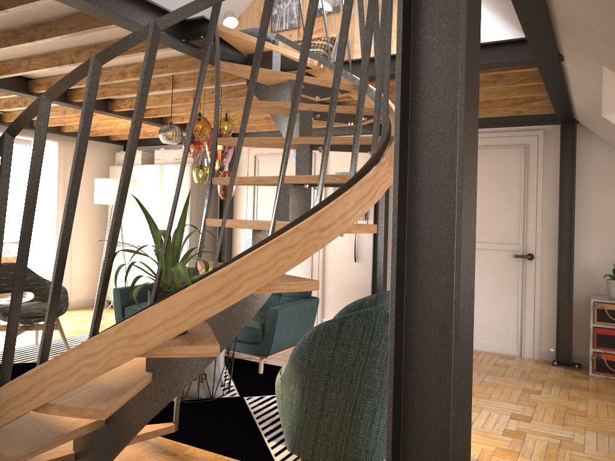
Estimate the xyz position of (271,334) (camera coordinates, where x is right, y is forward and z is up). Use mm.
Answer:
(-305, 4467, -1065)

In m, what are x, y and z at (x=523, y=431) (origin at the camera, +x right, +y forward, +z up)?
(1.41, 3.47, -1.46)

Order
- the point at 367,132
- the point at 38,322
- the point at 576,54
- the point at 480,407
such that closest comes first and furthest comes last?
the point at 576,54, the point at 480,407, the point at 38,322, the point at 367,132

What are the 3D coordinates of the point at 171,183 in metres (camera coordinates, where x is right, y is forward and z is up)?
(-1.79, 7.00, 0.31)

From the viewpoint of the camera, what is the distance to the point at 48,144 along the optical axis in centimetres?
691

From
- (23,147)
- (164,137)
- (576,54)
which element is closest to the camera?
(576,54)

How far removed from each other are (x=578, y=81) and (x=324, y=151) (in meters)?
2.21

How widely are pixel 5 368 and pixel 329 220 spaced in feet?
4.61

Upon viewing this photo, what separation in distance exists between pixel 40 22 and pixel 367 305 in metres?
2.67

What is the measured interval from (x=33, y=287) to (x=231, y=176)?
4.14 metres

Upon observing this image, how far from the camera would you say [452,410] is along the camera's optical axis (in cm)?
99

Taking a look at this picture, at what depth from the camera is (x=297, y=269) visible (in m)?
6.70

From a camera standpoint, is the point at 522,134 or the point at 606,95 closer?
the point at 606,95

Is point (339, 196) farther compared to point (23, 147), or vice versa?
point (23, 147)

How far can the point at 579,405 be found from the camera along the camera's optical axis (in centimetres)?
400

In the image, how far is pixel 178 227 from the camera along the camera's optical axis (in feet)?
6.96

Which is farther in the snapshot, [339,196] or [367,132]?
[367,132]

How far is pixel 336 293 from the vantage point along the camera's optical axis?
21.1 ft

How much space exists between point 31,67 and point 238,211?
3598mm

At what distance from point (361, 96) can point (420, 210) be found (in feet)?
4.66

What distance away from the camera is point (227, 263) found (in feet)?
6.53

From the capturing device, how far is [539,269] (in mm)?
5334

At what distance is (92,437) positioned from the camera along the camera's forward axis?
8.05ft
